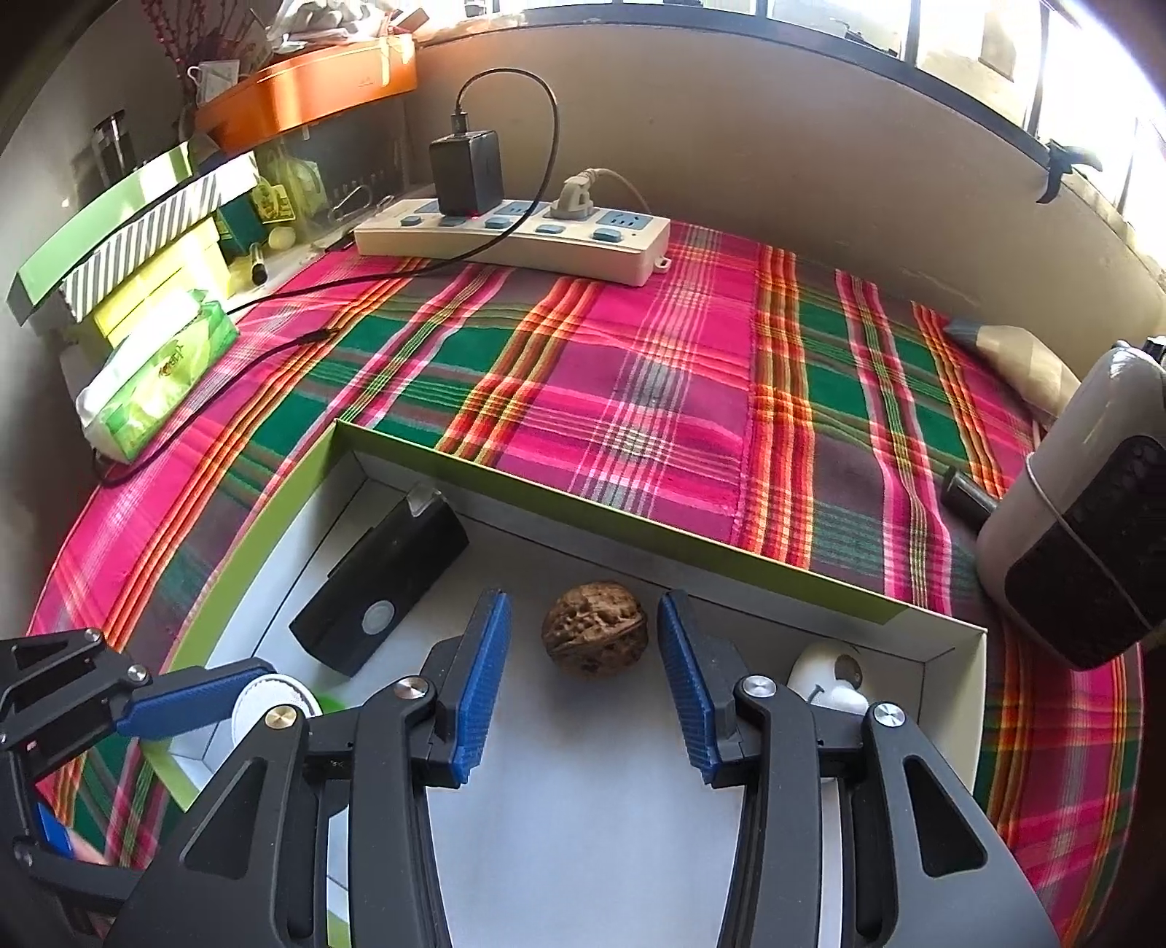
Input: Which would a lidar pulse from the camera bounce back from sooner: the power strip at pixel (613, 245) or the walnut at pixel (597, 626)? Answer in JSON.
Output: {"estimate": "the walnut"}
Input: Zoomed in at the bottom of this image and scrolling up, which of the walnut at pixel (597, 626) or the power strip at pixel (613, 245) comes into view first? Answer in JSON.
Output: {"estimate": "the walnut"}
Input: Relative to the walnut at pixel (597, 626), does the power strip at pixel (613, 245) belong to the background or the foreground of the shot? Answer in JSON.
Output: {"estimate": "the background"}
